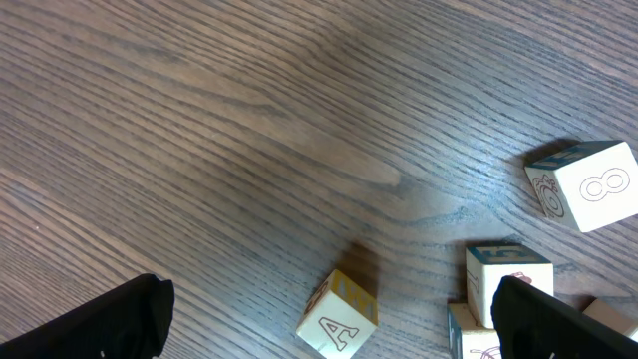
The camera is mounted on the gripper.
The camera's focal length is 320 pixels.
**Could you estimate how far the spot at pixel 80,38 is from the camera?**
around 20.3 centimeters

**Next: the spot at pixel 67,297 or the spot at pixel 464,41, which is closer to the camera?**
the spot at pixel 464,41

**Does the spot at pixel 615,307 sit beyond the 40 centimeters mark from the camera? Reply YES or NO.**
NO

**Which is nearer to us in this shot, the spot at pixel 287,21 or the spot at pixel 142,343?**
the spot at pixel 142,343

